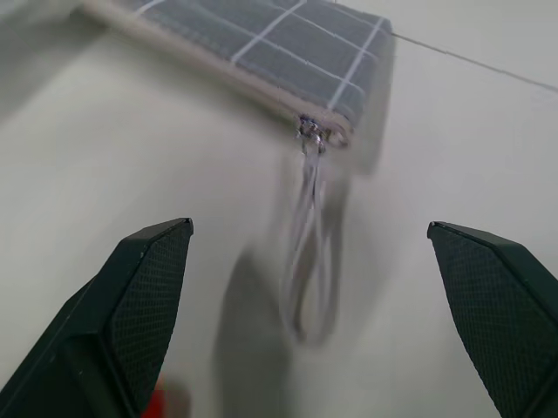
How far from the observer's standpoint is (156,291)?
74 millimetres

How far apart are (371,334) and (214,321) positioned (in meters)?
0.053

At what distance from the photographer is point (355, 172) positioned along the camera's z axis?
14.6cm

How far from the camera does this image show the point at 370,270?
0.126 metres

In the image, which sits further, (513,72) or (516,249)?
(513,72)

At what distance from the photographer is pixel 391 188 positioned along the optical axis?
14.3 centimetres

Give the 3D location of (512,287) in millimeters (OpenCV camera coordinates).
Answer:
(46, 15, 66)

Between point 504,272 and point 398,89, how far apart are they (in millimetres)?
141

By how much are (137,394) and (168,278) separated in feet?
0.084

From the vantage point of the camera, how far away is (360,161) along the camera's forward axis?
15.0 centimetres

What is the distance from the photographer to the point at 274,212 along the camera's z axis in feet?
0.451

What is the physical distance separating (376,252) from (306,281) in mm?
29

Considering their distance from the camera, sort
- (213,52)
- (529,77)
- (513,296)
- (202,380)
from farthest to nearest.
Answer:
(529,77), (213,52), (202,380), (513,296)

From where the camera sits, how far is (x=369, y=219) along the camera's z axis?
0.446 feet

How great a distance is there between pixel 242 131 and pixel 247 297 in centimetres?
7.4

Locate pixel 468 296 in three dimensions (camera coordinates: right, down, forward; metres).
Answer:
(0.046, 0.021, 0.081)

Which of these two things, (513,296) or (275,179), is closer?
(513,296)

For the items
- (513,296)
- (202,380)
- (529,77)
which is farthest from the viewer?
(529,77)

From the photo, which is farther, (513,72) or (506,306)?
(513,72)

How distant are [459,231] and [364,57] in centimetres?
12.0

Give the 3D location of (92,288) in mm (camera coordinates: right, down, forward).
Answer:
(-33, 15, 62)

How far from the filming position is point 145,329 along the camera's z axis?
6.8 cm

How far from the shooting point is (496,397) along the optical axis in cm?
6.9
